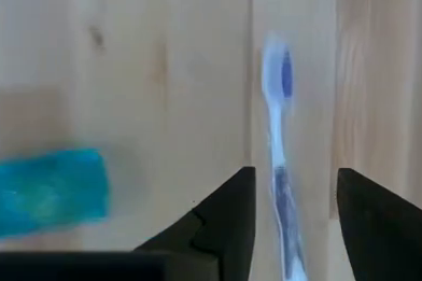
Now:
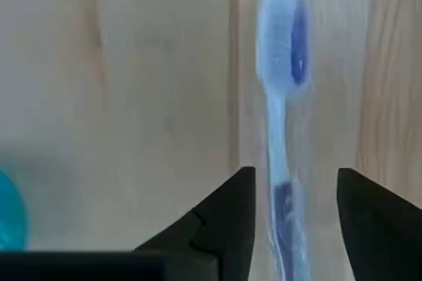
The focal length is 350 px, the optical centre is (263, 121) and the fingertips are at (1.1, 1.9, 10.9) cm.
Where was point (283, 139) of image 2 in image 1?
[280, 135]
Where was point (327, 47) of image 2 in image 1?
[309, 78]
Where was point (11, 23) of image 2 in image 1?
[113, 60]
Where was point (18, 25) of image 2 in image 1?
[118, 61]
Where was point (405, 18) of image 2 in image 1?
[360, 60]
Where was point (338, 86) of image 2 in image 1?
[317, 103]
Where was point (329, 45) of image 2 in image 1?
[310, 77]
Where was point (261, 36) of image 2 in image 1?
[264, 68]
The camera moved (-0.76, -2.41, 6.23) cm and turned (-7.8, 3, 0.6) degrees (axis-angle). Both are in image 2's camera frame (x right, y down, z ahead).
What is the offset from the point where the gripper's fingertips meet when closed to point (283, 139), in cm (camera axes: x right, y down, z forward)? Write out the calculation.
Same point in image 1: (280, 135)
Lens distortion: small
With the camera's turn undone = (280, 135) rotated by (7.8, -3, -0.6) degrees = (262, 87)
Shift in y = 87 - 139 = -52 px
Pixels from centre = 87 - 121 = -34 px
Depth = (focal length * move down - pixels from centre * move ahead) / shift = (350 * (-2.41) - (-34) * 6.23) / (-52) = (-843.5 - (-211.82)) / (-52) = -631.68 / (-52) = 12.1 cm
Right of the camera = (x - centre x) * depth / focal length = (283 - 263) * 12.1 / 350 = 0.7 cm
Down from the camera = (y - centre y) * depth / focal length = (139 - 121) * 12.1 / 350 = 0.6 cm
Offset = (right, down, depth) - fingertips = (0.7, 0.6, 12.1) - (1.1, 1.9, 10.9) = (-0.4, -1.3, 1.2) cm
If I closed now, would that point be between the fingertips? no
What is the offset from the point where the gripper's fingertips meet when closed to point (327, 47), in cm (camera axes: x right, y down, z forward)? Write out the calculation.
Same point in image 1: (309, 78)
Lens distortion: small
With the camera's turn undone = (309, 78) rotated by (7.8, -3, -0.6) degrees = (291, 28)
Shift in x = 291 - 327 = -36 px
Pixels from centre = 291 - 263 = 28 px
Depth = (focal length * move right - pixels from centre * move ahead) / shift = (350 * (-0.76) - 28 * 6.23) / (-36) = (-266 - 174.44) / (-36) = -440.44 / (-36) = 12.2 cm
Right of the camera = (x - centre x) * depth / focal length = (327 - 263) * 12.2 / 350 = 2.2 cm
Down from the camera = (y - centre y) * depth / focal length = (47 - 121) * 12.2 / 350 = -2.6 cm
Offset = (right, down, depth) - fingertips = (2.2, -2.6, 12.2) - (1.1, 1.9, 10.9) = (1.1, -4.5, 1.3) cm
If I closed now, would that point be between the fingertips? no
